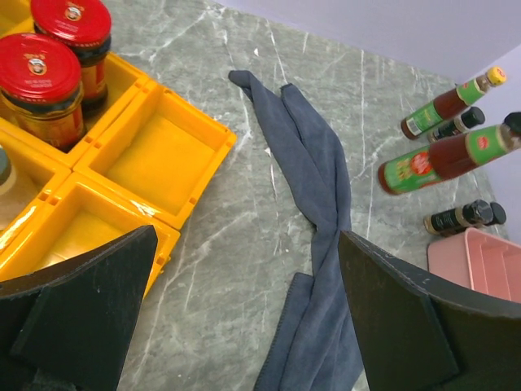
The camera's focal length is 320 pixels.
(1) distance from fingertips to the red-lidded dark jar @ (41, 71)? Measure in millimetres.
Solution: 240 millimetres away.
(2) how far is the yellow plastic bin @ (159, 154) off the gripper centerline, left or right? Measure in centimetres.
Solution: It's 13.0 centimetres left.
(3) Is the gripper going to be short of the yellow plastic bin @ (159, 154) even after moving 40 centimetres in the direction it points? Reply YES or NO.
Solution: NO
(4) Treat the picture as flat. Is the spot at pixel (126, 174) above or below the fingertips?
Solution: The spot at pixel (126, 174) appears above the fingertips in the picture.
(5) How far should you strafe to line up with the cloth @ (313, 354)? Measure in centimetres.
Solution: 7.6 centimetres right, roughly.
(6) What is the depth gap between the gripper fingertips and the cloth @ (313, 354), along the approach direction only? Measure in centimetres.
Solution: Still 2.3 centimetres.
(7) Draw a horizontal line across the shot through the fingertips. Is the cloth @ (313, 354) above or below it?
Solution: The cloth @ (313, 354) appears below the fingertips in the shot.
